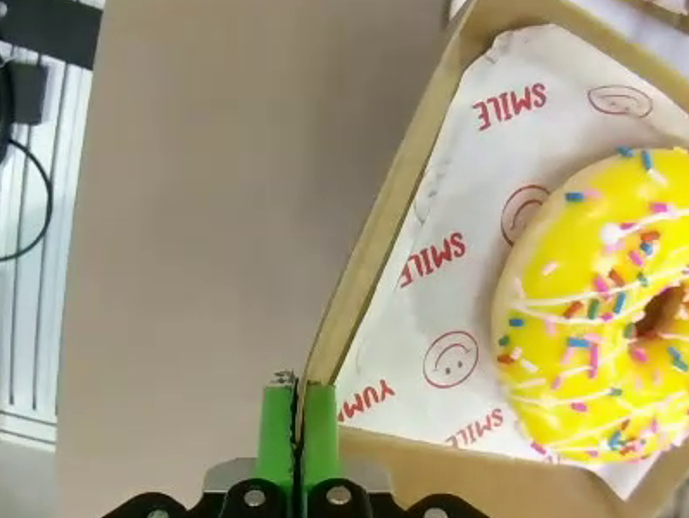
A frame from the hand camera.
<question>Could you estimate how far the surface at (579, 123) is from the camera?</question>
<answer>15.5 centimeters or so.</answer>
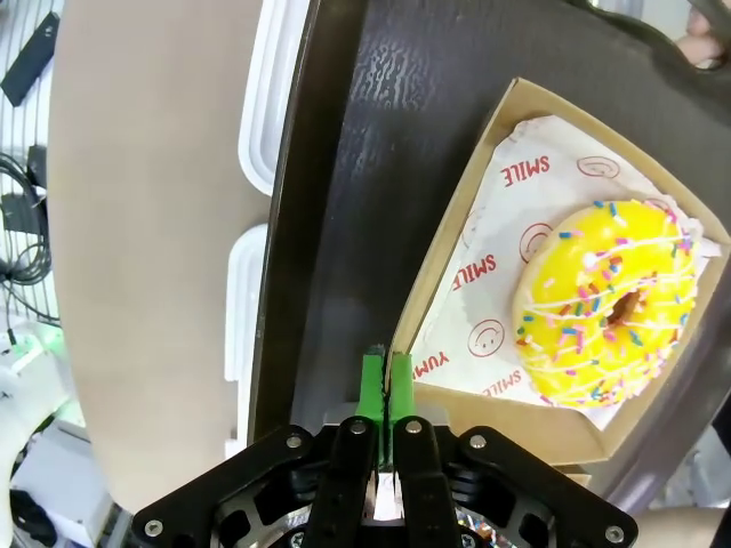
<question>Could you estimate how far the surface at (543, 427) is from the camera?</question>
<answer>18.1 centimeters or so.</answer>
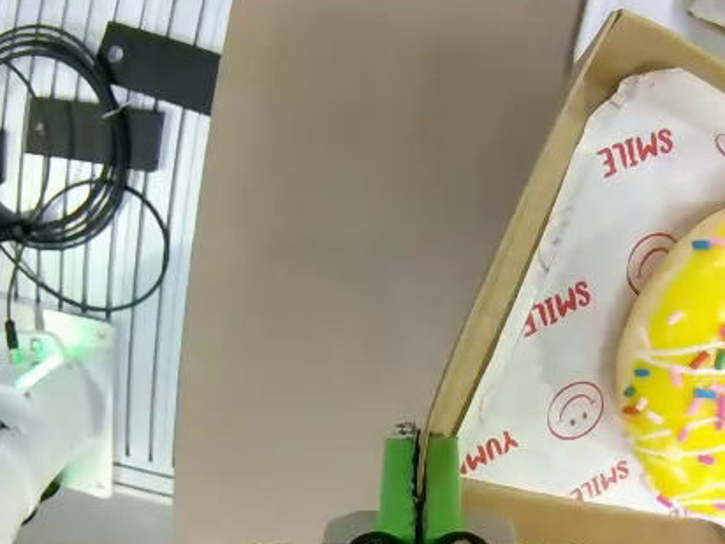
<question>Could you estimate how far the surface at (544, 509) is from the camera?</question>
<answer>16.7 centimeters or so.</answer>
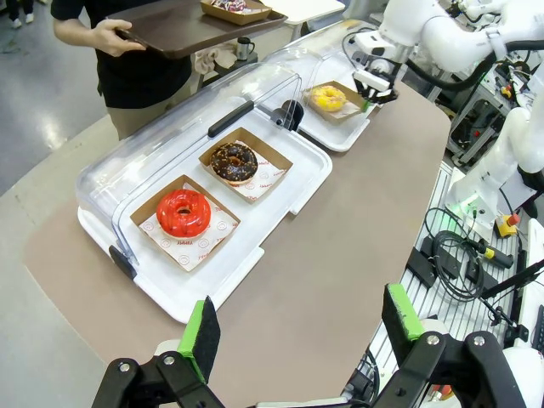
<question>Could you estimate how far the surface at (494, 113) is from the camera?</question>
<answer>195.0 centimeters or so.</answer>
